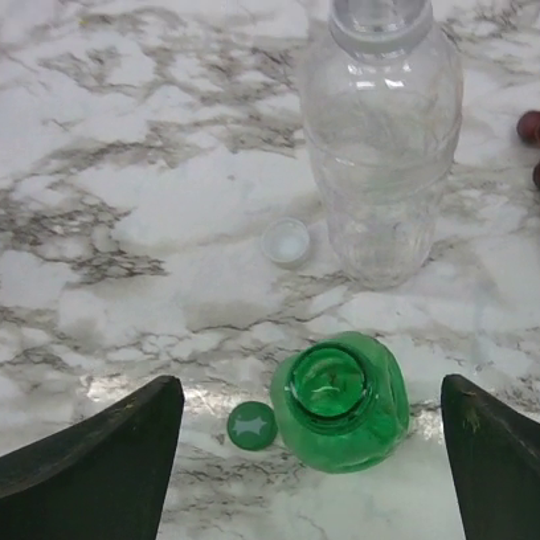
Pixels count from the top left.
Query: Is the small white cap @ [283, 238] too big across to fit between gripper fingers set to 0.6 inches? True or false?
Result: True.
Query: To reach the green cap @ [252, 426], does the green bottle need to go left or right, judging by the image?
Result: Left.
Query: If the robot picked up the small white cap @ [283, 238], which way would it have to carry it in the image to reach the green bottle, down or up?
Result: Down.
